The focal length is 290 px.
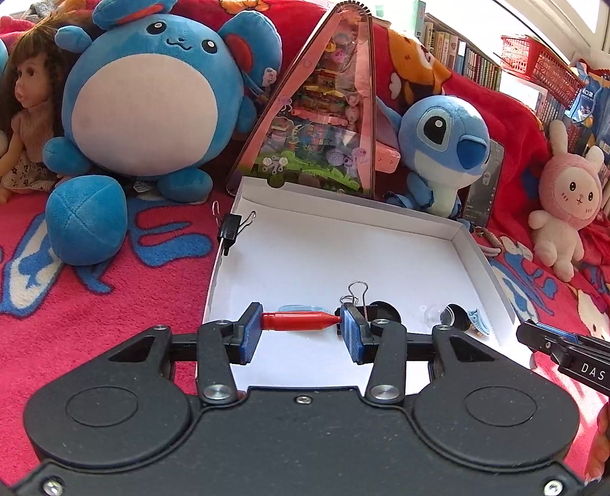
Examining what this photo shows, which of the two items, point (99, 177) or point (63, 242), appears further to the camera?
point (99, 177)

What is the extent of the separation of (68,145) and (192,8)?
198mm

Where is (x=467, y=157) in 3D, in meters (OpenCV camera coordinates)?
(0.204, -0.103, 0.299)

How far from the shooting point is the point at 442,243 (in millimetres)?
359

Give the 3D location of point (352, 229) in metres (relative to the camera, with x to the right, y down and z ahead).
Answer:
(0.058, -0.012, 0.330)

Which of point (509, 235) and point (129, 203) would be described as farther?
point (509, 235)

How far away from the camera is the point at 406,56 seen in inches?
12.86

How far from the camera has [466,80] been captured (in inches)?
14.62

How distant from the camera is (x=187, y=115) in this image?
229mm

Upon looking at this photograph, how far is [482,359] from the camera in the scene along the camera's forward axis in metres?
0.071

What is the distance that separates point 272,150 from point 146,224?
0.161 metres

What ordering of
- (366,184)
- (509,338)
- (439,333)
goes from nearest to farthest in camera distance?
(439,333)
(509,338)
(366,184)

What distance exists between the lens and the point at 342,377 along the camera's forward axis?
189 mm

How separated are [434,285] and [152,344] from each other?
11.44 inches

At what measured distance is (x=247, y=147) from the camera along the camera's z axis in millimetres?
296

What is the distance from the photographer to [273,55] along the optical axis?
0.253m

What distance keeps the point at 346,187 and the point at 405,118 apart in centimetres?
12.3

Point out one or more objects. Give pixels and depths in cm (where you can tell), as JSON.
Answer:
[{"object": "doll", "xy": [27, 114]}, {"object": "pink triangular toy house", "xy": [328, 114], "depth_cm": 29.2}, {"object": "white box lid", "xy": [477, 252], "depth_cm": 32.1}, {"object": "big blue plush", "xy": [153, 95], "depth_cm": 20.1}]
